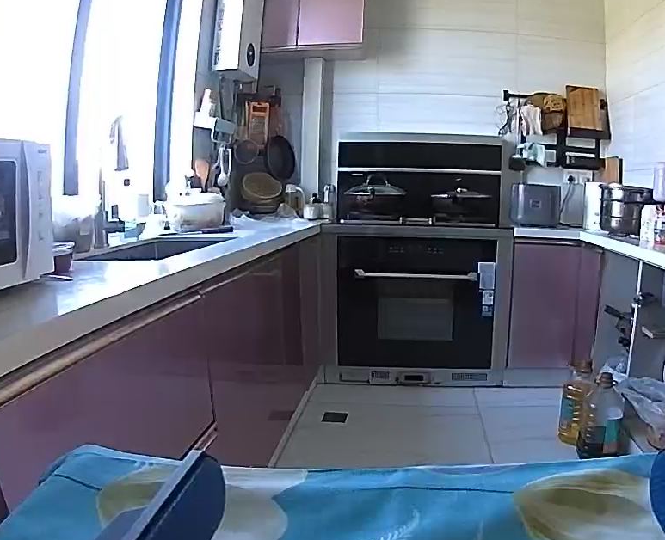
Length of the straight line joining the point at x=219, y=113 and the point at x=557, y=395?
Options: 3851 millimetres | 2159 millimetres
2159 millimetres

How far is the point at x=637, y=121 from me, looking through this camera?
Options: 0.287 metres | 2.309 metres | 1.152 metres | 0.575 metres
2.309 metres

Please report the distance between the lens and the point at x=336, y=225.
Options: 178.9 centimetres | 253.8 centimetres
253.8 centimetres

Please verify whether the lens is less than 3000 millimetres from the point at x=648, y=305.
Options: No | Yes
Yes

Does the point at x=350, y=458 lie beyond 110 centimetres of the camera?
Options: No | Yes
Yes

